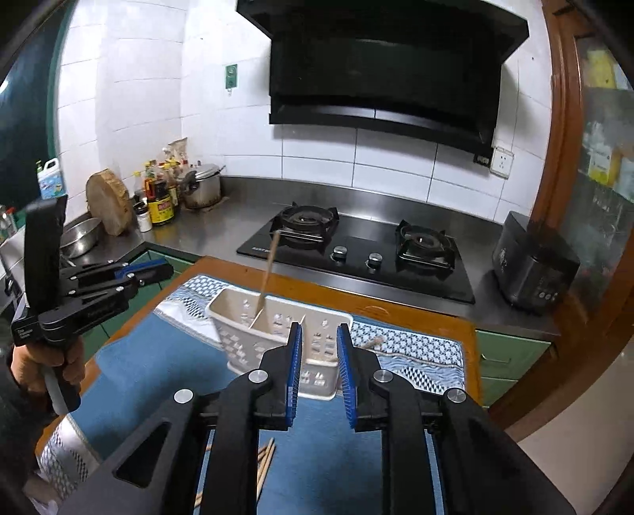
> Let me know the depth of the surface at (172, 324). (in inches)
17.9
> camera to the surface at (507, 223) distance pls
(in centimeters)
62.3
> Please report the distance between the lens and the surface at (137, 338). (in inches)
16.0
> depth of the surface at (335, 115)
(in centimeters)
79.7
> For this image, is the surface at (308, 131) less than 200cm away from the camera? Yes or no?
Yes
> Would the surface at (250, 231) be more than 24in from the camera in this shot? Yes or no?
Yes
